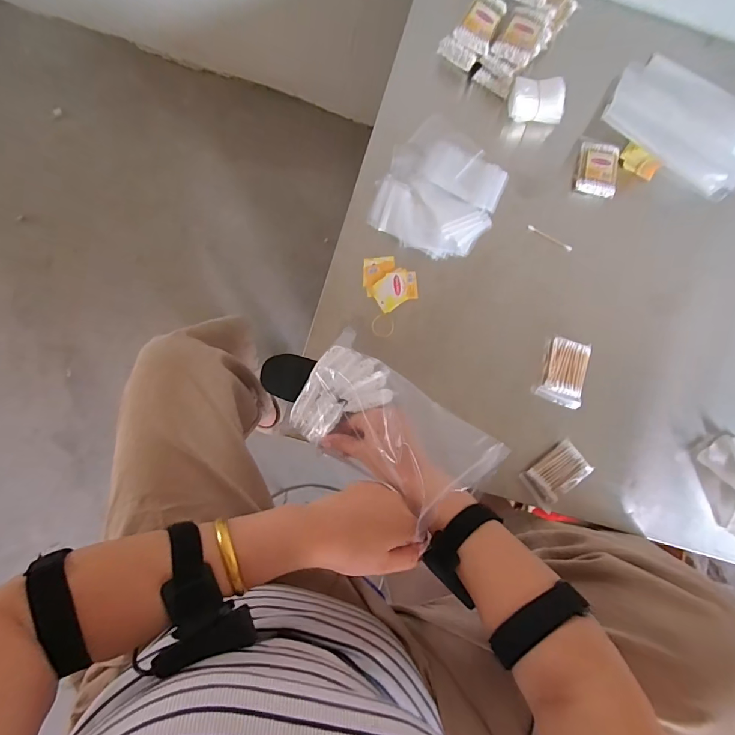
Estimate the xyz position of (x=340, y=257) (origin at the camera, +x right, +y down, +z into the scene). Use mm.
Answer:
(-38, -155, 578)

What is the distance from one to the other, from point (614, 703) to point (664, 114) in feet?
2.372

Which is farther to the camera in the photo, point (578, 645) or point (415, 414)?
point (415, 414)

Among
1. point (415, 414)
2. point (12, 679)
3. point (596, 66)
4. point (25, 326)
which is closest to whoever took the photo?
point (12, 679)

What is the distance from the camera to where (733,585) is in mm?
882

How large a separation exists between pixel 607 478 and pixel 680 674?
328 millimetres

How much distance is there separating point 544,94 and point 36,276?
1.075 meters

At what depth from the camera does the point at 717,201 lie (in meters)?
0.601

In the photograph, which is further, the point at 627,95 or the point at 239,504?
the point at 627,95

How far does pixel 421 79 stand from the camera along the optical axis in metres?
0.603

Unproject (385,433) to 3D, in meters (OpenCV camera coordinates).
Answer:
(0.019, 0.070, 0.433)

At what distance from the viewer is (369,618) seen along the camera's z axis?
0.405 metres

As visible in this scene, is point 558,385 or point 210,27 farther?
point 210,27

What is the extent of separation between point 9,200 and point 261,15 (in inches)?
28.42

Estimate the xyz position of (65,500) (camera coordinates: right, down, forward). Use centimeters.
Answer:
(-69.7, 30.7, 94.9)

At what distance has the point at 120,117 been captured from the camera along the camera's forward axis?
102.2 cm

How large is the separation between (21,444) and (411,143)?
1041 mm

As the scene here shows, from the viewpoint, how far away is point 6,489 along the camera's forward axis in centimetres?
92.6

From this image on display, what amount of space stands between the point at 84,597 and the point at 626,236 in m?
0.789

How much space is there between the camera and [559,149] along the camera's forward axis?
663mm

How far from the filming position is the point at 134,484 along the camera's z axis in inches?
17.88

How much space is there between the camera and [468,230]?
0.580 m

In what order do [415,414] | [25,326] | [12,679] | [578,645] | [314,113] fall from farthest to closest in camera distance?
[314,113] → [25,326] → [415,414] → [578,645] → [12,679]
